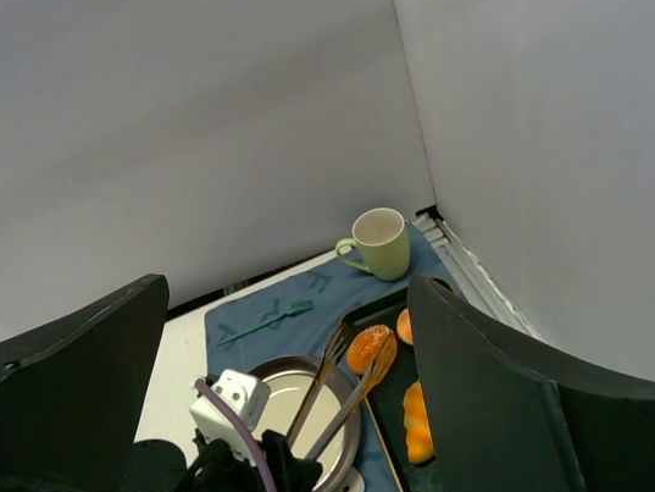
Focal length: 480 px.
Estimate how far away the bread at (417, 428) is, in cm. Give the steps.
Physical span ≈ 9.0 cm
Edges: (413, 384), (421, 462)
Span in pixels = √((421 - 413)² + (462 - 384)²) = 78 px
Depth = focal length · physical span / span in pixels = 480 · 9.0 / 78 = 55.4 cm
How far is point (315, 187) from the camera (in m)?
0.799
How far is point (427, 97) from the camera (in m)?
0.676
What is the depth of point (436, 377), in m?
0.121
